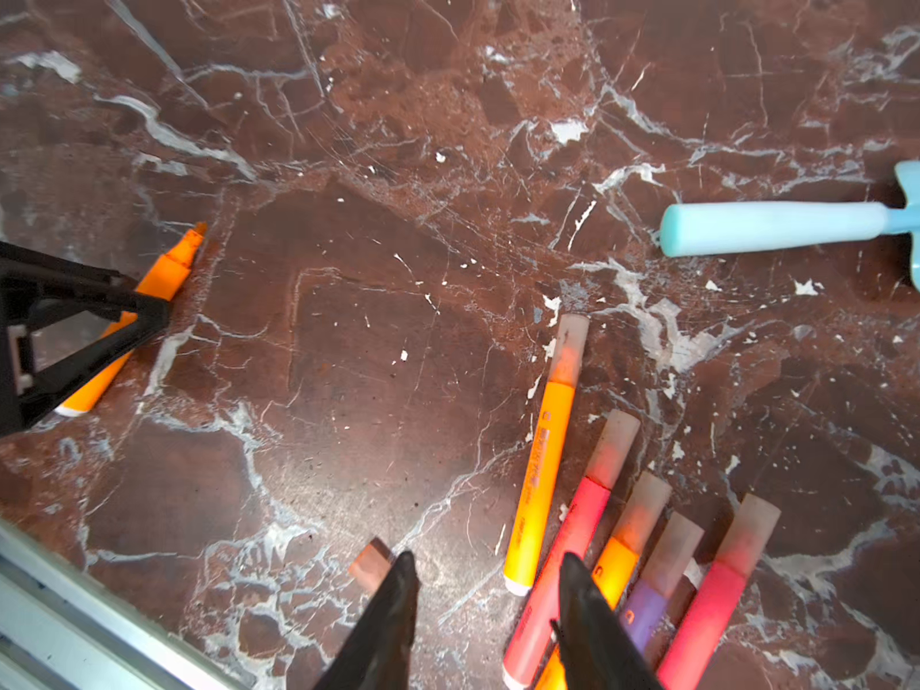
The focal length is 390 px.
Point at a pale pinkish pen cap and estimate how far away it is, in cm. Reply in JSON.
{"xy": [755, 518], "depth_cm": 18.9}
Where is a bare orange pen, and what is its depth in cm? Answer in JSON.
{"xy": [169, 271], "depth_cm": 22.2}
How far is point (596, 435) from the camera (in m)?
0.209
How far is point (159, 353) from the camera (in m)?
0.228
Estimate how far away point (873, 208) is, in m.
0.193
